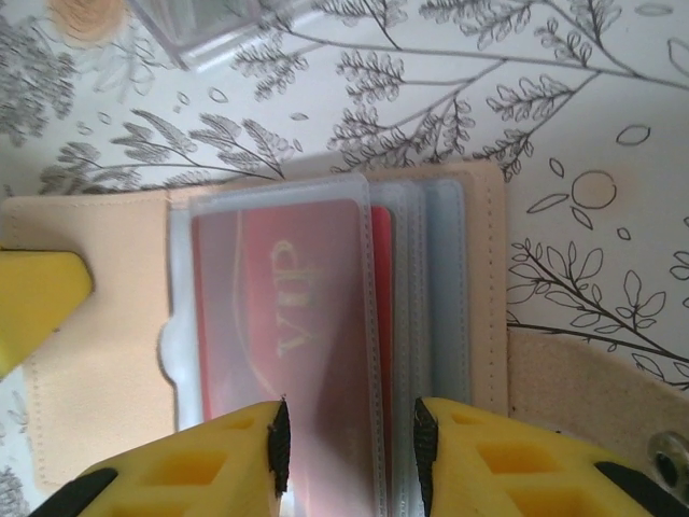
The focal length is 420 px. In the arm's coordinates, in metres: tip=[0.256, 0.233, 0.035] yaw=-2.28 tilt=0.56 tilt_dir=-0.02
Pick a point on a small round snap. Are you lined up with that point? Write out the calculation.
Small round snap: pixel (673, 447)
Where the gripper would land: (365, 405)
Gap right in the picture ≈ 0.067 m
Gap up in the picture ≈ -0.007 m
Picture right, in the arm's axes = (cos(yaw), sin(yaw)) = (cos(-2.28), sin(-2.28)) = (-0.651, -0.759)
Picture up, in the arm's axes = (-sin(yaw), cos(yaw)) = (0.759, -0.651)
Move = gap right × picture right + gap up × picture up = 0.067 × (-0.651, -0.759) + (-0.007) × (0.759, -0.651) = (-0.049, -0.046) m
Goal = tip + move = (0.256, 0.233) + (-0.049, -0.046) = (0.207, 0.187) m
Distance to move = √((-0.049)² + (-0.046)²) = 0.067 m
Lined up (within 0.02 m)? 0.067 ≥ 0.02, so no
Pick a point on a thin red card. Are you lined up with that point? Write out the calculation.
Thin red card: pixel (291, 312)
Where the gripper would land: (365, 405)
Gap right in the picture ≈ -0.019 m
Gap up in the picture ≈ 0.022 m
Picture right, in the arm's axes = (cos(yaw), sin(yaw)) = (cos(-2.28), sin(-2.28)) = (-0.651, -0.759)
Picture up, in the arm's axes = (-sin(yaw), cos(yaw)) = (0.759, -0.651)
Move = gap right × picture right + gap up × picture up = -0.019 × (-0.651, -0.759) + 0.022 × (0.759, -0.651) = (0.029, 0.000) m
Goal = tip + move = (0.256, 0.233) + (0.029, 0.000) = (0.285, 0.233) m
Distance to move = √(0.029² + 0.000²) = 0.029 m
Lined up (within 0.02 m)? 0.029 ≥ 0.02, so no
